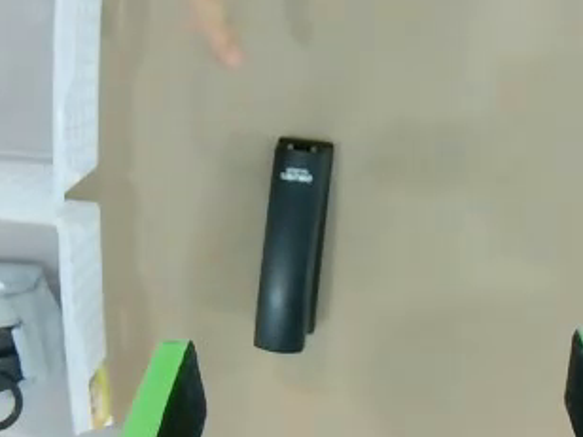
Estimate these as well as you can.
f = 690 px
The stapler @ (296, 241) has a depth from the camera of 0.366 meters.
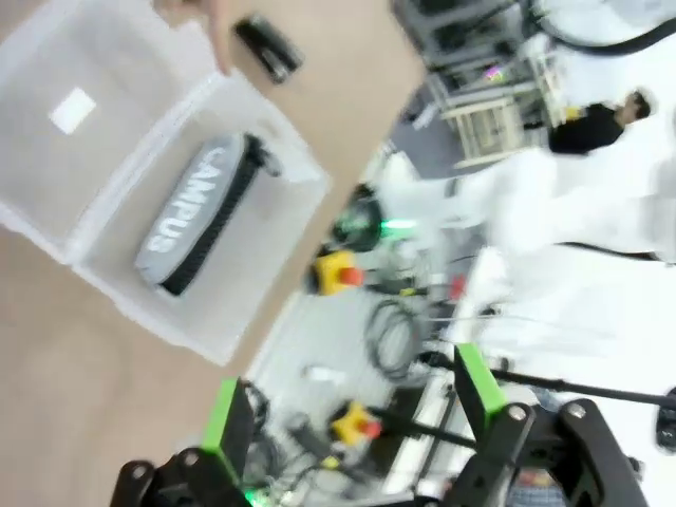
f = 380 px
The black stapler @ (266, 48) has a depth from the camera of 0.485 meters.
